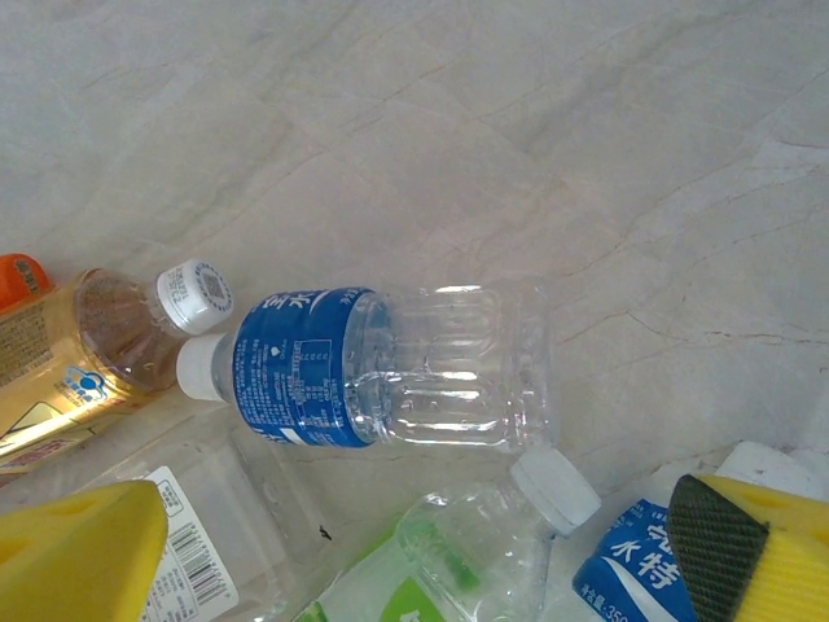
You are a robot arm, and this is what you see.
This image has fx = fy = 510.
If something is placed just left of the tea bottle located at 104,344 in the picture, is it on the side of the tea bottle located at 104,344 that faces the blue-label bottle located at 376,369? Answer: no
With the camera held level facing south, which way from centre lies the tea bottle located at 104,344, east or west? Answer: east
